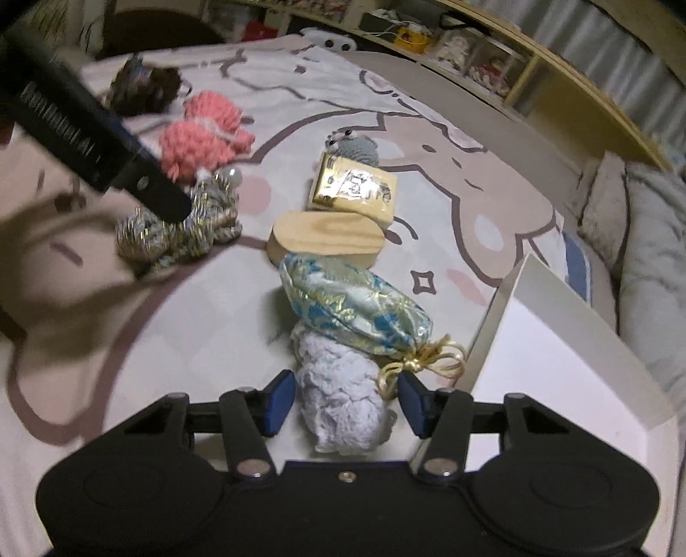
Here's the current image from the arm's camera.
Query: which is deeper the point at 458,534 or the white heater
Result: This image doesn't seem to have a white heater in it.
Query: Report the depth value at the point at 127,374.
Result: 13.7 centimetres
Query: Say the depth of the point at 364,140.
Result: 28.8 centimetres
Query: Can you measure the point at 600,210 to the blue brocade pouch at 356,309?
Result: 74.8 centimetres
